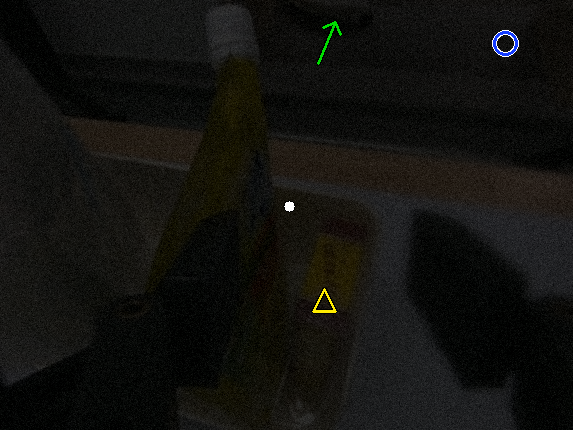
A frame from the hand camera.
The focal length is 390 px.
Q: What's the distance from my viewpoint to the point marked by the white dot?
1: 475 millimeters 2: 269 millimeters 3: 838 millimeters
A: 2
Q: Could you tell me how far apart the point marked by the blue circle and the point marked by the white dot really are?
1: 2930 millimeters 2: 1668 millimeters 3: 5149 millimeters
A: 2
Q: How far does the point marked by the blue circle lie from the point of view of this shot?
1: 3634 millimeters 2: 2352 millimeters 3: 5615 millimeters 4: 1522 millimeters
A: 4
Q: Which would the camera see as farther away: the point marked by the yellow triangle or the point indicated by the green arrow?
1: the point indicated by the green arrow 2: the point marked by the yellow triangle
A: 1
